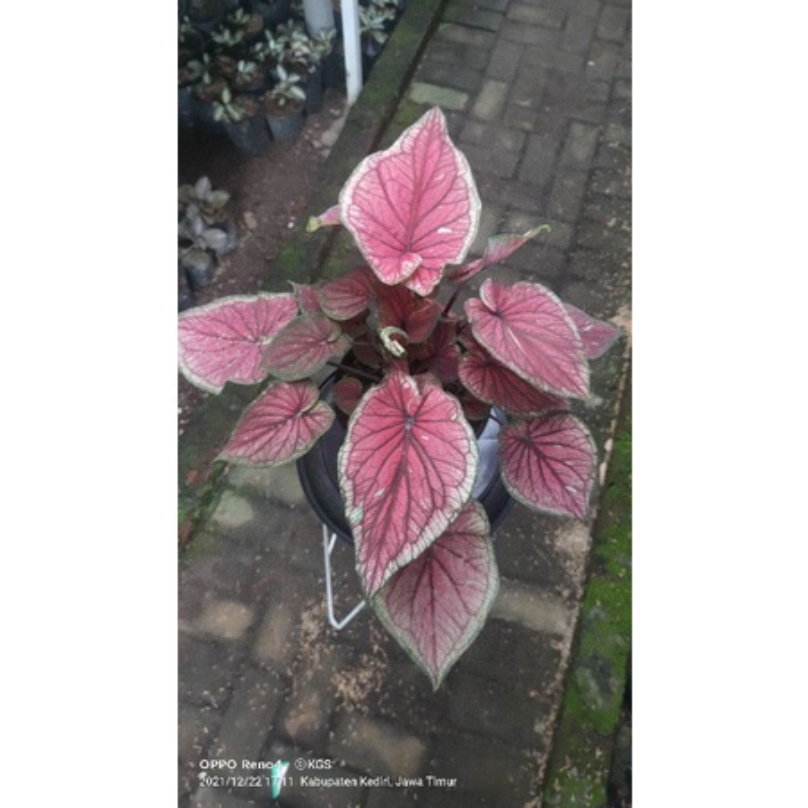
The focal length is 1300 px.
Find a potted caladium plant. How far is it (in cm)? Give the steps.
Location: (412, 388)
Endpoints: (368, 157), (439, 685)
Size in the image = sqrt((439 - 368)^2 + (685 - 157)^2) = 533 px
Real size: about 43.5 cm
Distance from the camera = focal length * real size / size in the image = 1300 * 43.5 / 533 = 106.1 cm
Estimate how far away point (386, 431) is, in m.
1.026
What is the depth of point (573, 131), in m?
1.795
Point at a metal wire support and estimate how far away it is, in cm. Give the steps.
Location: (329, 589)
Endpoints: (324, 525), (342, 629)
Size in the image = sqrt((342 - 324)^2 + (629 - 525)^2) = 106 px
Real size: about 11.3 cm
Distance from the camera = focal length * real size / size in the image = 1300 * 11.3 / 106 = 138.6 cm
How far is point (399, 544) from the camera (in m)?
0.982
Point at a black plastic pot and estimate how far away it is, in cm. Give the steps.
Location: (333, 498)
Endpoints: (300, 480), (500, 478)
Size in the image = sqrt((500 - 300)^2 + (480 - 478)^2) = 200 px
Real size: about 18.4 cm
Distance from the camera = focal length * real size / size in the image = 1300 * 18.4 / 200 = 119.6 cm
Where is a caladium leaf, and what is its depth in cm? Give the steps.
Location: (403, 473)
Endpoints: (372, 595), (424, 377)
Size in the image = sqrt((424 - 372)^2 + (595 - 377)^2) = 224 px
Real size: about 17.3 cm
Distance from the camera = focal length * real size / size in the image = 1300 * 17.3 / 224 = 100.4 cm
